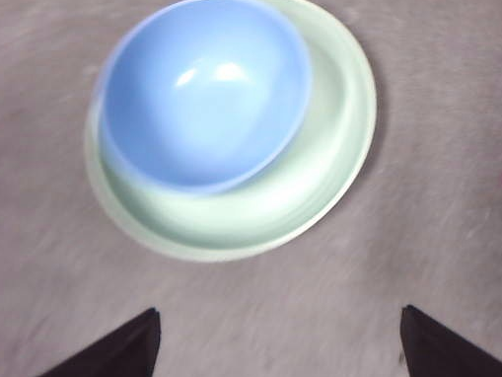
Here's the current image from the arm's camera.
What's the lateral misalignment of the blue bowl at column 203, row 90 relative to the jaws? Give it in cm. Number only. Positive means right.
-6.0
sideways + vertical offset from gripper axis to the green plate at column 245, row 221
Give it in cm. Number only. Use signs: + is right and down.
(-2.5, 4.4)
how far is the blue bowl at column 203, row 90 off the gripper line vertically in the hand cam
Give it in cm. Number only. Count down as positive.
-3.7
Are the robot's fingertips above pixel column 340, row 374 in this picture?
yes
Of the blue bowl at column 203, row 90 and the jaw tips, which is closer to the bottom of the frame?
the jaw tips
